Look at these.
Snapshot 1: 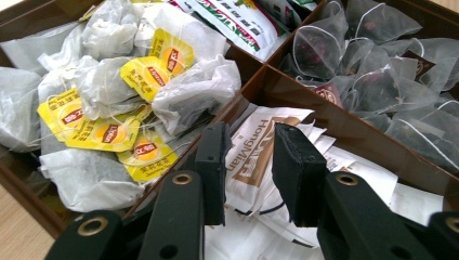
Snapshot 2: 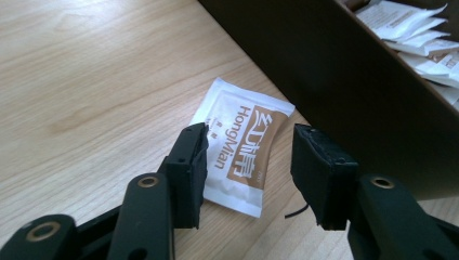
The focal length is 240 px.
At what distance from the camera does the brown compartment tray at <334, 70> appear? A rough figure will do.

It's 11 cm away.

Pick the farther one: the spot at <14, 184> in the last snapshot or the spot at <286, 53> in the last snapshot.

The spot at <286, 53> in the last snapshot is more distant.

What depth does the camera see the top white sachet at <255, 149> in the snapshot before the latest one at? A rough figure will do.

Looks like 13 cm.

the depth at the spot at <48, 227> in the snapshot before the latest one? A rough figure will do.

I'd say 9 cm.

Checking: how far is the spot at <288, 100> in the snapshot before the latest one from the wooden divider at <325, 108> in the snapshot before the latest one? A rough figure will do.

It's about 2 cm.

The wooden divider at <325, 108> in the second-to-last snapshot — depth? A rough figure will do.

Depth: 14 cm.

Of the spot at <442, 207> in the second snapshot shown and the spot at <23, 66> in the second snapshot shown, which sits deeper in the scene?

Looks like the spot at <442, 207> in the second snapshot shown.

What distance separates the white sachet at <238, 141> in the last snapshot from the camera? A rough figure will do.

Its depth is about 13 cm.

